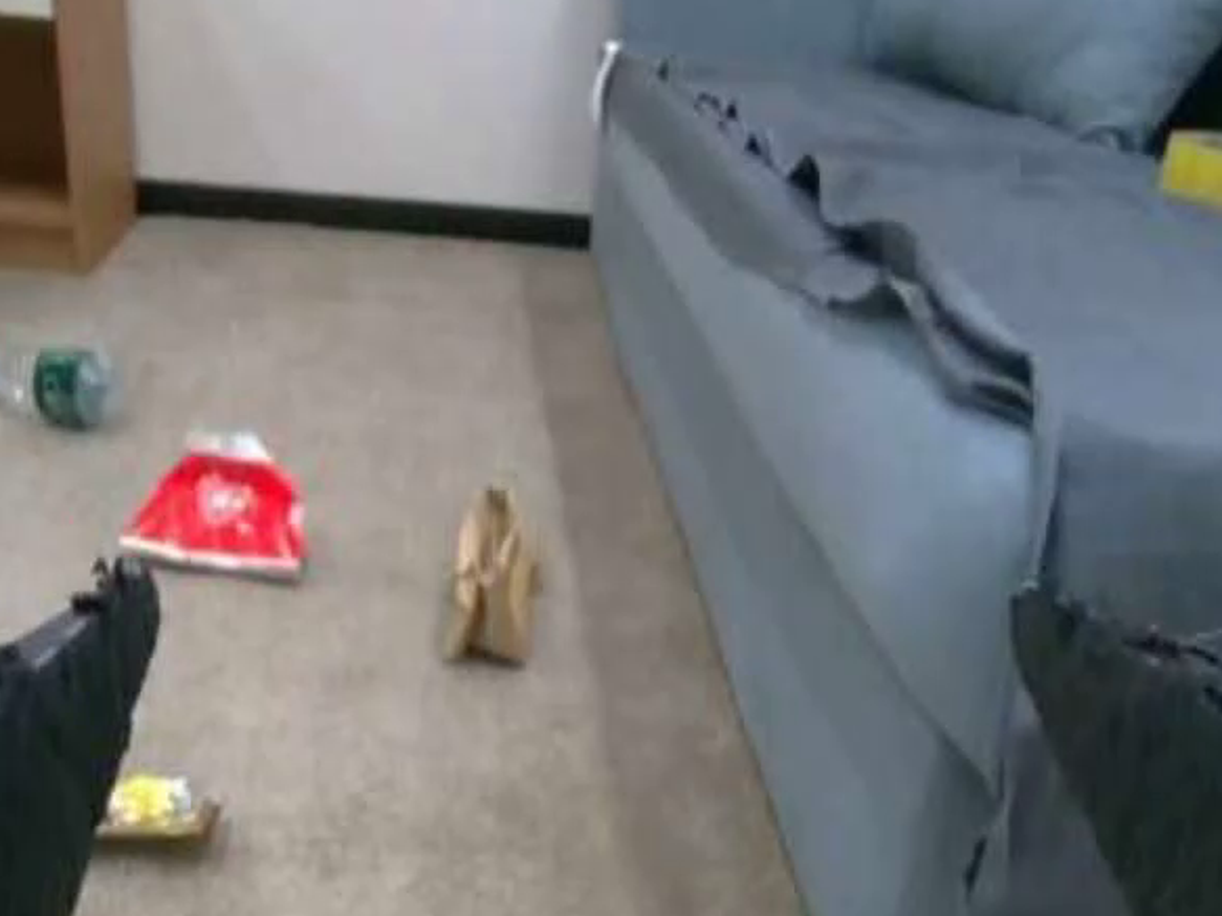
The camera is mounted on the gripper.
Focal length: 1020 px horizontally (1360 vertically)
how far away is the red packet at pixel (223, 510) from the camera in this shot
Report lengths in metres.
0.952 metres
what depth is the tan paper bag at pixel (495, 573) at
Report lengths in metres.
0.883 metres
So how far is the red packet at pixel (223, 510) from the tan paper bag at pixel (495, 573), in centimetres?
26.7 centimetres
